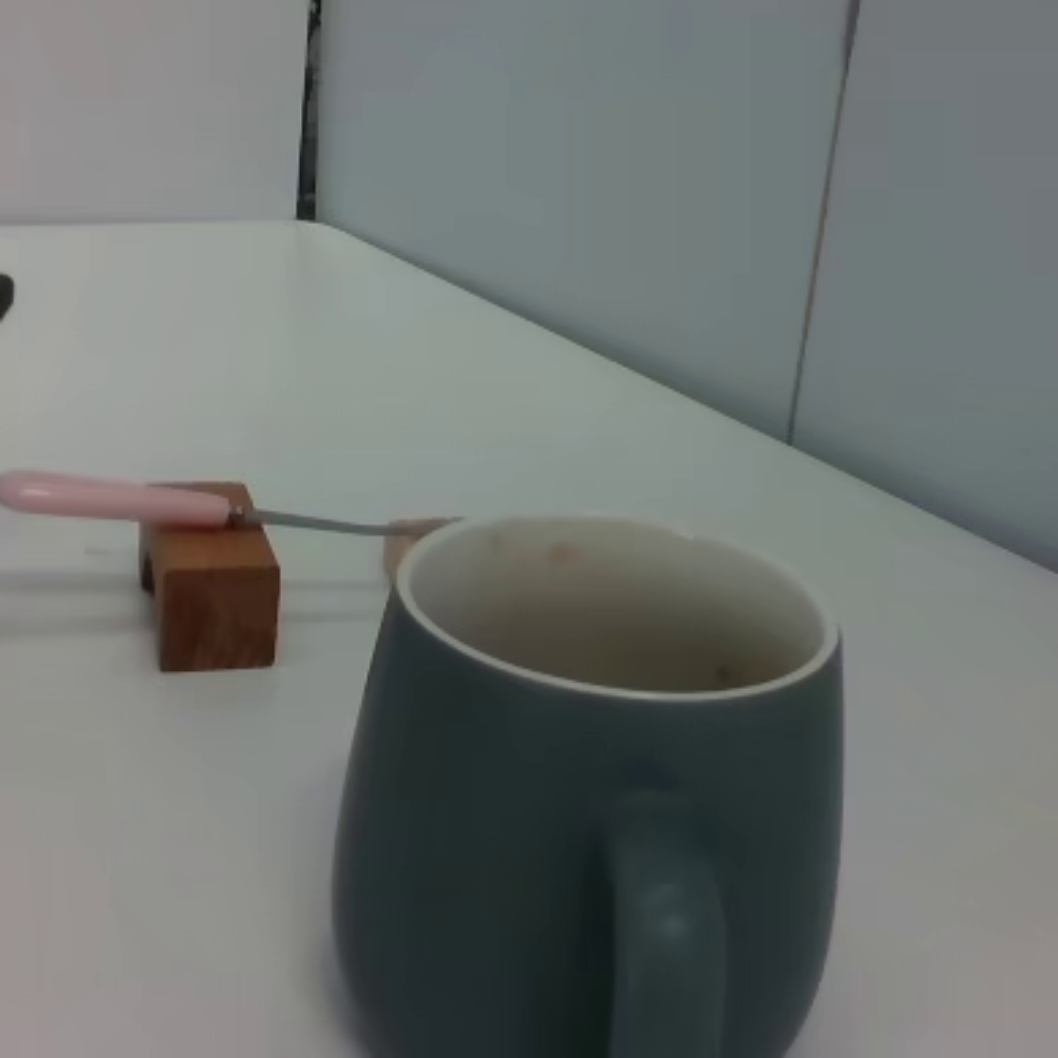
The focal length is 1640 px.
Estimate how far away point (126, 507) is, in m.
0.429
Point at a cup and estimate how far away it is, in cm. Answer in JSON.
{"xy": [591, 798], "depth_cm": 25.1}
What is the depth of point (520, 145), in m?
0.796
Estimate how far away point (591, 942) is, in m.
0.251
